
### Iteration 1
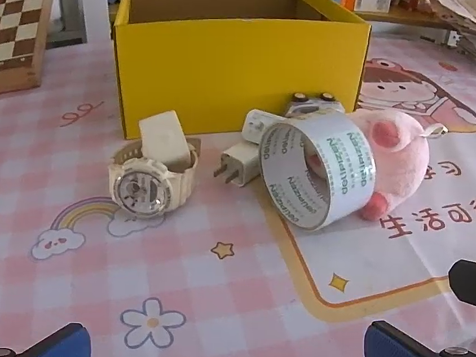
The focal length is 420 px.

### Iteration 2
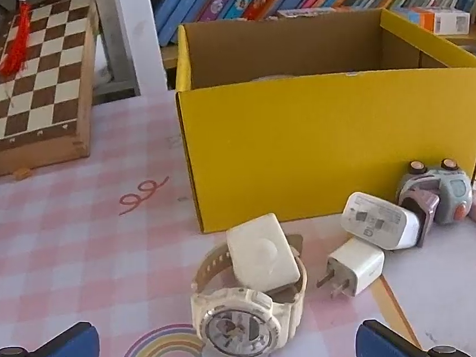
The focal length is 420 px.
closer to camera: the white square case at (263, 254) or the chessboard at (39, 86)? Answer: The white square case.
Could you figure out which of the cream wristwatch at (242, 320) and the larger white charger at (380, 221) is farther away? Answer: The larger white charger.
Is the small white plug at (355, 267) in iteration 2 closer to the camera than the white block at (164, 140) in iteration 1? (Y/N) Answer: Y.
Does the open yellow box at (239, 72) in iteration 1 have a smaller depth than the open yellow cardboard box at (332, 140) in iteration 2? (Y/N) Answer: N.
